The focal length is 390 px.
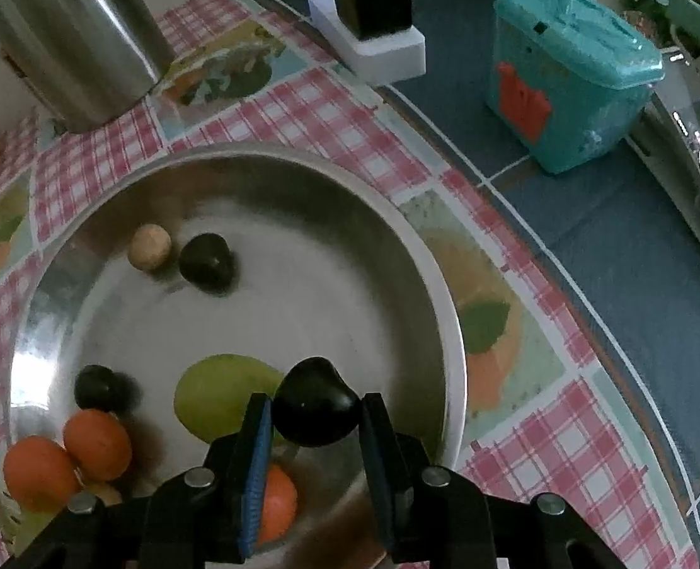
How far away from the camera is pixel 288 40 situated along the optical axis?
0.258 metres

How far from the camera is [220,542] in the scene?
0.061 m

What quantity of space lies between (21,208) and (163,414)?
0.235 m

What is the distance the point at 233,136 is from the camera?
22.3cm

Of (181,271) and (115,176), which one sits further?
(115,176)

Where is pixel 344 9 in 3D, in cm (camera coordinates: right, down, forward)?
(0.2, -17.4, 19.9)

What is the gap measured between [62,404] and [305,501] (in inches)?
5.74

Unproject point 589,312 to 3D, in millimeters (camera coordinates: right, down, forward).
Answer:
(118, 12, 163)

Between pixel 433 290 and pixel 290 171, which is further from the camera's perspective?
pixel 290 171

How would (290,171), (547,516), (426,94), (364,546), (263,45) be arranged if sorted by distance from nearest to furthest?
(547,516) < (364,546) < (290,171) < (426,94) < (263,45)

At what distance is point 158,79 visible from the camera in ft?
0.868

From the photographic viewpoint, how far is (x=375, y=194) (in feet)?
0.518

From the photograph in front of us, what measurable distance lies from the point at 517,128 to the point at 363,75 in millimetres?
102

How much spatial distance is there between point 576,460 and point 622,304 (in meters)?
0.082

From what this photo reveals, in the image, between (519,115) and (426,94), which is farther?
(426,94)

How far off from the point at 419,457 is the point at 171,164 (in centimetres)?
17.8

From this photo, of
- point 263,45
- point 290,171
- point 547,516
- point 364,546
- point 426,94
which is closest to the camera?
point 547,516

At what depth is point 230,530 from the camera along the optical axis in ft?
0.208

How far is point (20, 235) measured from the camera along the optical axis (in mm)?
221

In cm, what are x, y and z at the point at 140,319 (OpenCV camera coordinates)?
(-11.1, 1.8, 18.4)

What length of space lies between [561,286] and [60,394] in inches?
10.70

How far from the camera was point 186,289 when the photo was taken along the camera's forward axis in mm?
188

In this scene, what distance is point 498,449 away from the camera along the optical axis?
145 millimetres
